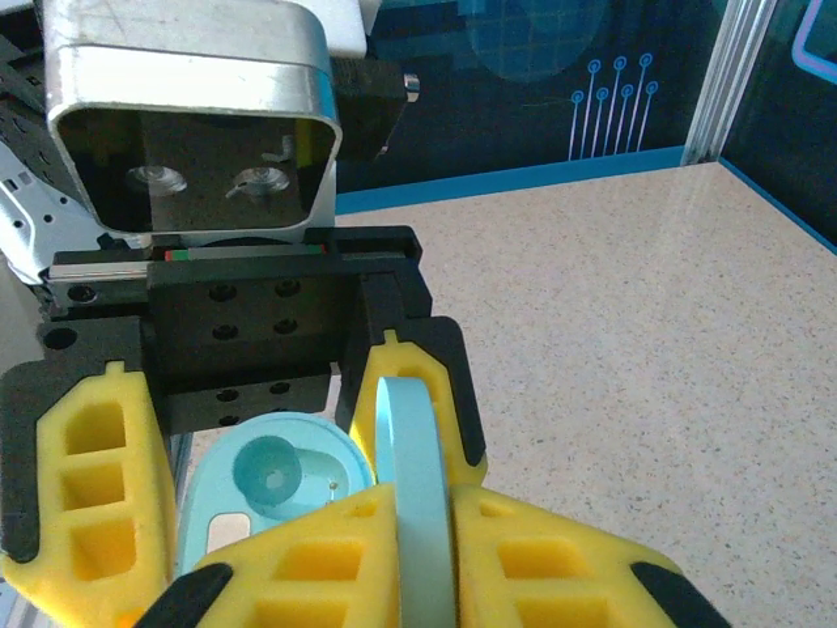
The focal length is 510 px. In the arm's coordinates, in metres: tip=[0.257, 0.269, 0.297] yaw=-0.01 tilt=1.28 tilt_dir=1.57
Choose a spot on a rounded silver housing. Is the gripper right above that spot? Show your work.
Rounded silver housing: at (190, 118)
Going straight down, the gripper lands at: (428, 509)
Offset right in the image ≈ -0.032 m
Offset up in the image ≈ 0.032 m
Image right, in the arm's axes = (cos(yaw), sin(yaw)) = (cos(-0.01), sin(-0.01)) = (1.000, -0.010)
Image up, in the arm's axes = (-sin(yaw), cos(yaw)) = (0.010, 1.000)
Move = offset right * image right + offset up * image up = -0.032 * (1.000, -0.010) + 0.032 * (0.010, 1.000) = (-0.032, 0.032) m
Target = tip + move = (0.257, 0.269) + (-0.032, 0.032) = (0.225, 0.301) m
Distance to move = sqrt((-0.032)^2 + 0.032^2) = 0.045 m
Lined up (within 0.02 m)? 0.045 >= 0.02, so no
